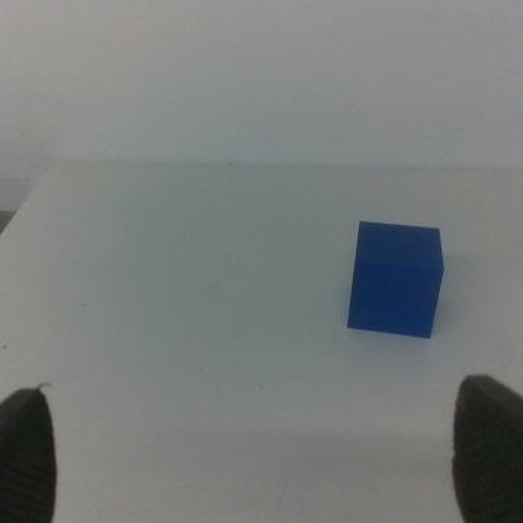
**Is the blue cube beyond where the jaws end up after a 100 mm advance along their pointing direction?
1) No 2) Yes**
2)

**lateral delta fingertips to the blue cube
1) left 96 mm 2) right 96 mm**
2)

